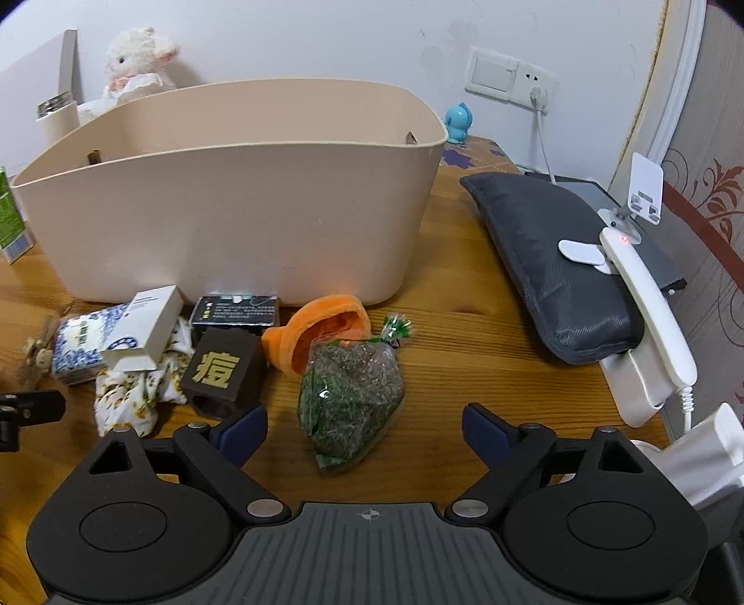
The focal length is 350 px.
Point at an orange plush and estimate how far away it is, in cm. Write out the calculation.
Position in the image: (321, 333)
Edges: (269, 360), (362, 305)
Size in the image = √((362 − 269)² + (360 − 305)²) = 108 px
Real size ≈ 5.8 cm
Distance from the camera = focal length × real size / size in the image = 350 × 5.8 / 108 = 18.8 cm
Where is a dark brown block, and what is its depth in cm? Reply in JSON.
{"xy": [226, 373], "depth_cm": 15.7}
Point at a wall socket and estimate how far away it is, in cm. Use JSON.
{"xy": [512, 77], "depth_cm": 46.3}
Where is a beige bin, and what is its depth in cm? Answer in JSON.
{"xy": [242, 219], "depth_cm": 15.7}
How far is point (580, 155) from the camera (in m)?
0.57
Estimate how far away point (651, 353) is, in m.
0.17
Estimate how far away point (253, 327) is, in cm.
18.8
